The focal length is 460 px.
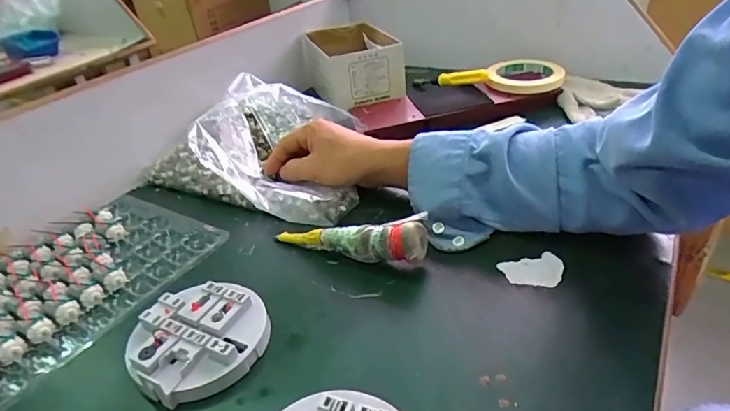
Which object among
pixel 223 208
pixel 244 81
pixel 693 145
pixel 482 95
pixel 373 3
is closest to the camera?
pixel 693 145

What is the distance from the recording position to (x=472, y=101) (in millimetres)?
633

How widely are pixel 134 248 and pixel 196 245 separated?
0.06 m

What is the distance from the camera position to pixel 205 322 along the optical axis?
0.35 meters

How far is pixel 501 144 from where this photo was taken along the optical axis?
41.4cm

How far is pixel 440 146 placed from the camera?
0.44 m

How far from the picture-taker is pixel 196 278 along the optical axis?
401mm

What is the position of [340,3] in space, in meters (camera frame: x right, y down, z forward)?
(-0.045, -0.374, 0.852)

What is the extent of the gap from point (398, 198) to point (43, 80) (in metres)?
0.96

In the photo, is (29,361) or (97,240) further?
(97,240)

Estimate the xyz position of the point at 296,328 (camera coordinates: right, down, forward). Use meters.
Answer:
(-0.054, 0.097, 0.363)

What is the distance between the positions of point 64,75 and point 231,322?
1.05 m

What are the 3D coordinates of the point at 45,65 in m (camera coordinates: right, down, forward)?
(-0.778, -0.342, 1.124)

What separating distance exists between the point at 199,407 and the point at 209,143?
24.5 centimetres

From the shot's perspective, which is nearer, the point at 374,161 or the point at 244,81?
the point at 374,161

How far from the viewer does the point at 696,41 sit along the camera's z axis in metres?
0.30

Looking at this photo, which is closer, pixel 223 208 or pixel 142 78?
pixel 223 208

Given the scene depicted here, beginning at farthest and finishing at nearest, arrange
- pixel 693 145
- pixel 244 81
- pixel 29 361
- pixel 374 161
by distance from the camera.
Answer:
pixel 244 81
pixel 374 161
pixel 29 361
pixel 693 145

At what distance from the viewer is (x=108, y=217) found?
0.51 metres

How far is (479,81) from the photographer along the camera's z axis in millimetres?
661

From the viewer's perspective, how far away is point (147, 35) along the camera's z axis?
4.014 feet

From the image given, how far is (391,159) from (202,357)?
0.25 m

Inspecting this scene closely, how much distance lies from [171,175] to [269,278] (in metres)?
0.23
